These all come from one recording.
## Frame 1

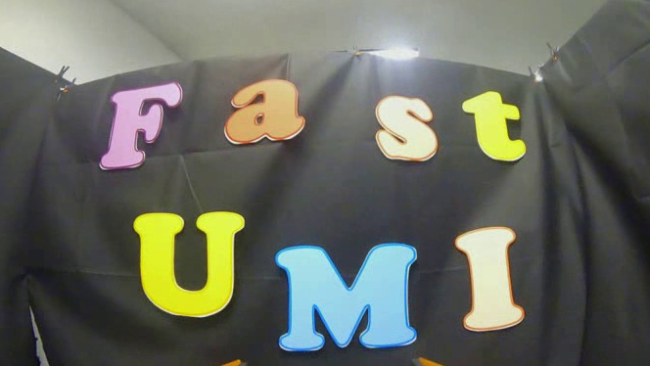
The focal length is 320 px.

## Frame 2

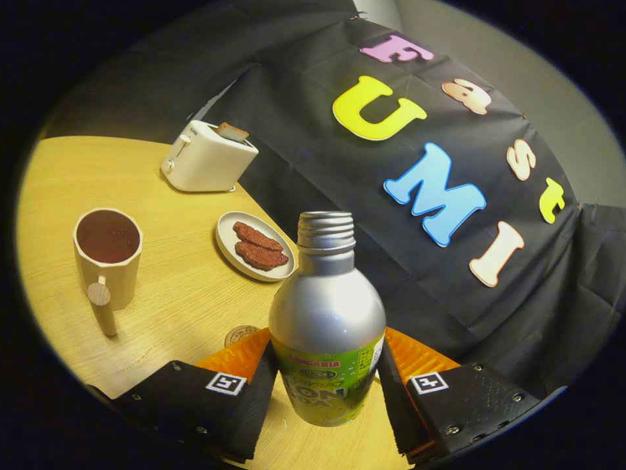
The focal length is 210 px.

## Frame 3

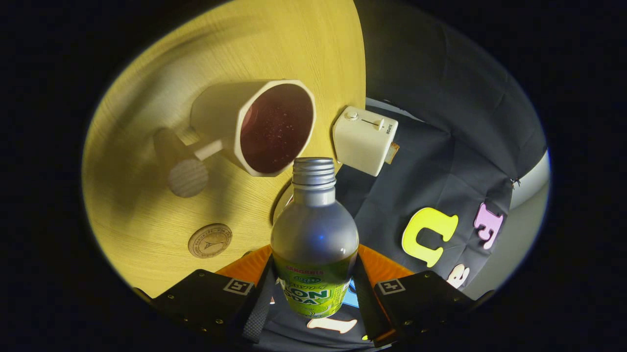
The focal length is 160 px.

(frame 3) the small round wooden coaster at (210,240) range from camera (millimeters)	218
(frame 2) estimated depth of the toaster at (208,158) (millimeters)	427
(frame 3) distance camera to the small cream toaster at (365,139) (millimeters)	392
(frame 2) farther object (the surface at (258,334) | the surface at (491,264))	surface at (491,264)
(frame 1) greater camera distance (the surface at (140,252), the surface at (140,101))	surface at (140,101)
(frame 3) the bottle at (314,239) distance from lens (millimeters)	90
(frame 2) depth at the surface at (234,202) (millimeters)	628
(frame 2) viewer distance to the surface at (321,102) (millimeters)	668
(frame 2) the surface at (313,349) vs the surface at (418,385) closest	surface at (418,385)
